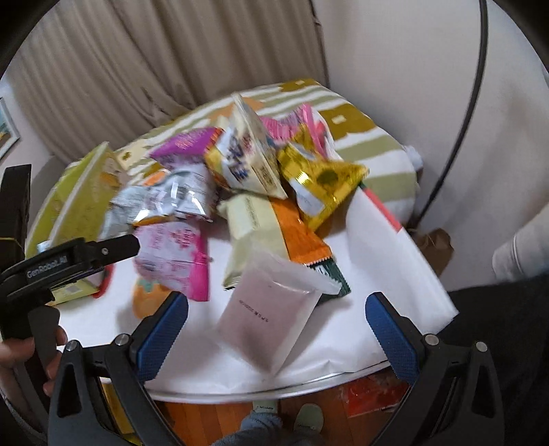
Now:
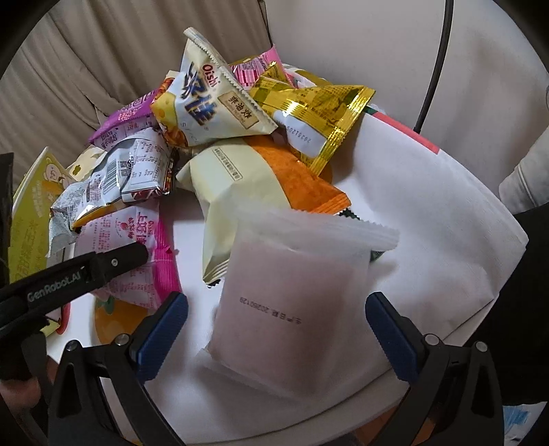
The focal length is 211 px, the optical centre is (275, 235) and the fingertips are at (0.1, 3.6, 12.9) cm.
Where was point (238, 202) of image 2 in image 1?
[253, 242]
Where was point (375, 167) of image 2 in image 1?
[356, 231]
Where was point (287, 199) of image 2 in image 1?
[285, 245]
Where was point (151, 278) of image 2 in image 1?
[188, 274]
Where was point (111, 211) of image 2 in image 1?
[165, 221]
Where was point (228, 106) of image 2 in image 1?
[257, 173]
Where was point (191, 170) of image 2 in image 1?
[228, 209]
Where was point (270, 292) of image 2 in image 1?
[256, 301]
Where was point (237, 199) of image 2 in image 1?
[253, 240]
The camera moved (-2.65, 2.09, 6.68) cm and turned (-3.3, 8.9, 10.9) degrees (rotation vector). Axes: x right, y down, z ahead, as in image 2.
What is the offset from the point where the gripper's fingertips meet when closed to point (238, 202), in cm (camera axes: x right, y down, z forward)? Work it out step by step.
Match in image 1: (253, 242)
Lens distortion: small
Without the rotation = (253, 242) rotated by (3.3, -8.9, -10.9) degrees = (220, 237)
Shift in y = 237 - 202 = 35 px
Pixels from centre = 237 - 235 = 2 px
Depth = (focal length * move down - pixels from centre * move ahead) / shift = (211 * 2.09 - 2 * 6.68) / 35 = (440.99 - 13.36) / 35 = 427.63 / 35 = 12.2 cm
Right of the camera = (x - centre x) * depth / focal length = (238 - 275) * 12.2 / 211 = -2.1 cm
Down from the camera = (y - centre y) * depth / focal length = (202 - 235) * 12.2 / 211 = -1.9 cm
Offset = (right, down, depth) - fingertips = (-2.1, -1.9, 12.2) - (0.1, 3.6, 12.9) = (-2.2, -5.5, -0.7) cm
Between the fingers? no
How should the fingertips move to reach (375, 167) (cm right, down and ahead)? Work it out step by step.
Match in image 1: (356, 231)
Lens distortion: too large to triangulate
Estimated depth: about 12.3 cm
Right of the camera: about 6.6 cm
Down from the camera: about -4.5 cm
Offset = (right, down, depth) - fingertips = (6.6, -4.5, 12.3) - (0.1, 3.6, 12.9) = (6.5, -8.1, -0.6) cm
Between the fingers? no
